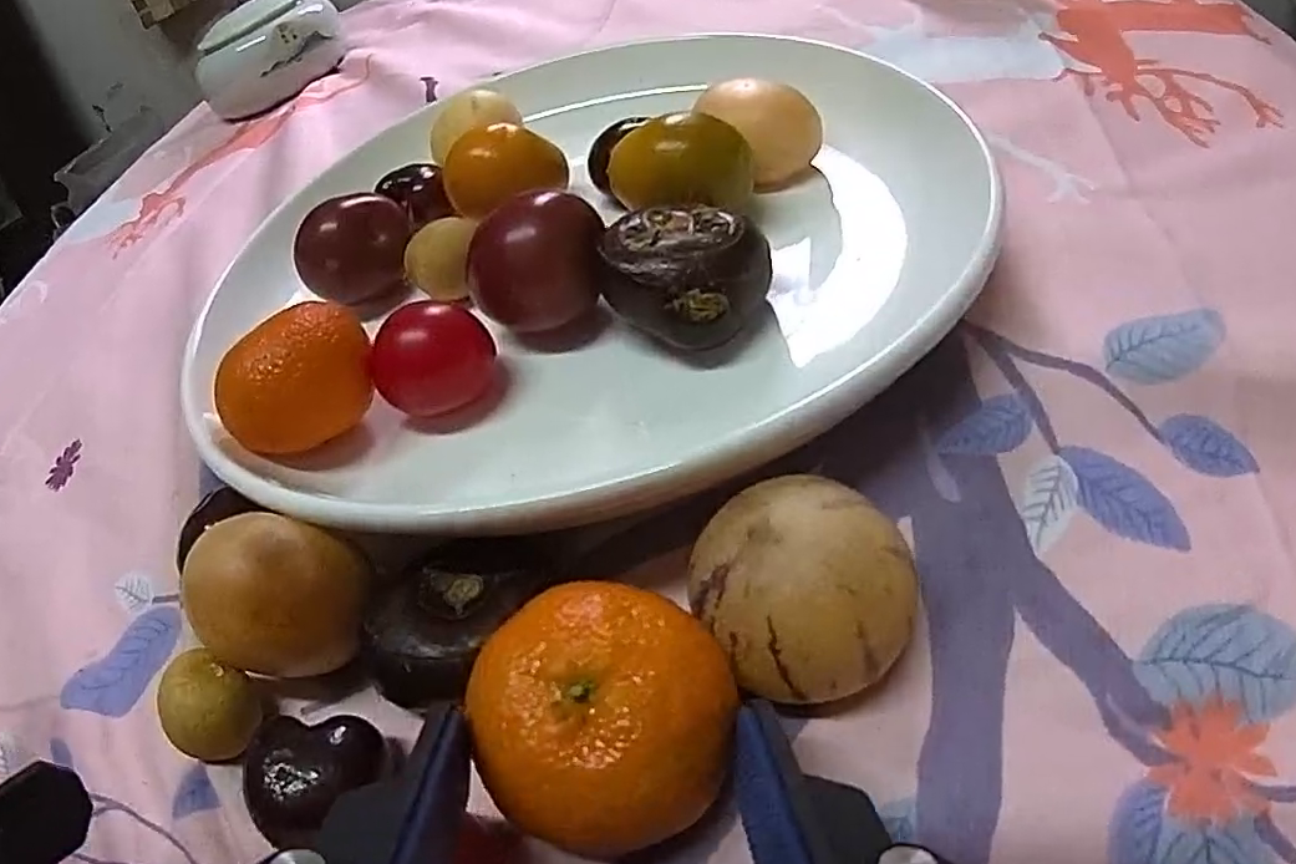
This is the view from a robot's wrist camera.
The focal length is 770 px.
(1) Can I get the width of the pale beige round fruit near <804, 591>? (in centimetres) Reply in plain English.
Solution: From the image, the width of the pale beige round fruit near <804, 591> is estimated at 3.6 cm.
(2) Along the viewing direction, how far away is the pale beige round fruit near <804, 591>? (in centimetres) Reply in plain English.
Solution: From the viewpoint of this photo, the pale beige round fruit near <804, 591> is 12.0 cm away.
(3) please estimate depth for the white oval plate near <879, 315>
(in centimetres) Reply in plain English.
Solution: Seen from the camera, the white oval plate near <879, 315> lies at a depth of 17.9 cm.
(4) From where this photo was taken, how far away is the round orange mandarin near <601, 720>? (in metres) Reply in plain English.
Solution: The round orange mandarin near <601, 720> appears at a camera distance of 0.111 m.
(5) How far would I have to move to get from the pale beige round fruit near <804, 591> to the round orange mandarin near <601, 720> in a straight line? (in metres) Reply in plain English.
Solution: As the crow flies, the pale beige round fruit near <804, 591> to the round orange mandarin near <601, 720> is 0.038 m.
